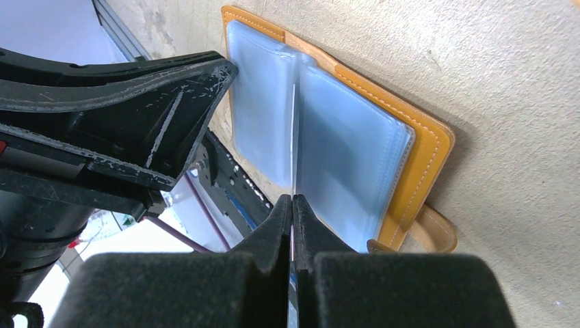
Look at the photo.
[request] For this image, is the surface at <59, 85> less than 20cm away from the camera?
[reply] Yes.
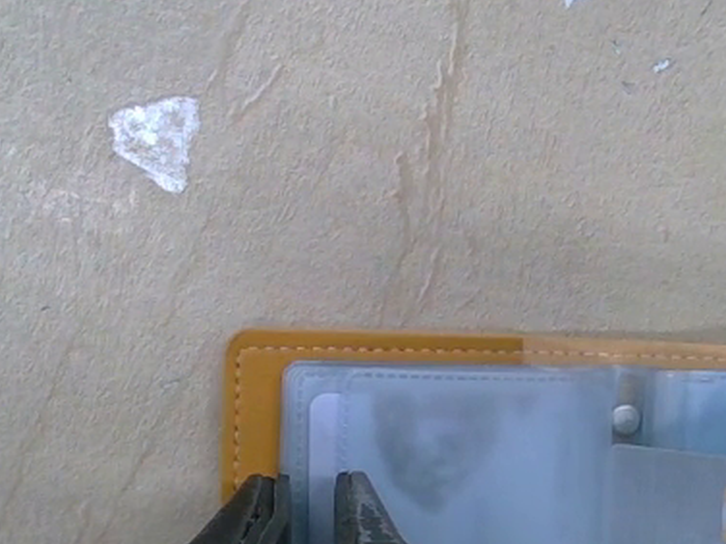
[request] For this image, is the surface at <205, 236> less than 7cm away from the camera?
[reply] No.
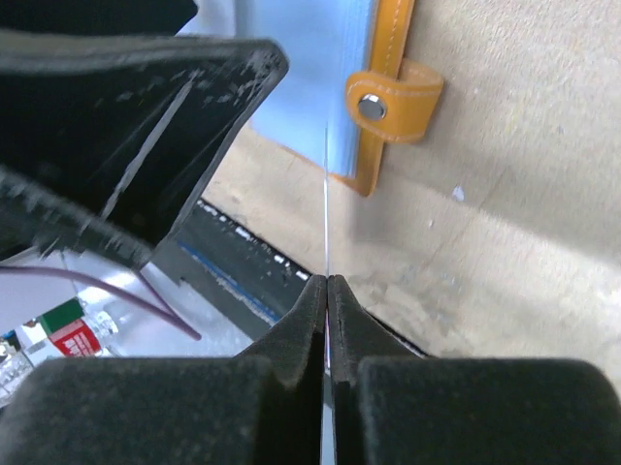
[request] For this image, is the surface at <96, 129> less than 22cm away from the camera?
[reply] Yes.
